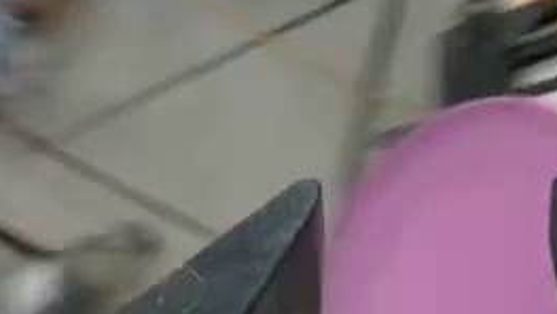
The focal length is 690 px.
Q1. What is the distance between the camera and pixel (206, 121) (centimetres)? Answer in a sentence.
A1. Relative to the camera, pixel (206, 121) sits at a depth of 281.3 centimetres.

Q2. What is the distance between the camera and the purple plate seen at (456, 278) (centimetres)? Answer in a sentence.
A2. The depth of the purple plate seen at (456, 278) is 34.2 centimetres.

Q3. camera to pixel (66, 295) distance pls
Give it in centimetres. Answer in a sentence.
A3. Pixel (66, 295) appears at a camera distance of 279.4 centimetres.

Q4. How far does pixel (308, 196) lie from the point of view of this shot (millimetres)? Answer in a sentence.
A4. From the viewpoint of this photo, pixel (308, 196) is 97 millimetres away.

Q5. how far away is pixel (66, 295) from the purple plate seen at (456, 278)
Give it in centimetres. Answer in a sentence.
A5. Between the purple plate seen at (456, 278) and pixel (66, 295), the distance is 264.4 centimetres.

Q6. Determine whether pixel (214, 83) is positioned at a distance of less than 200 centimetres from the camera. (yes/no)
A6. no

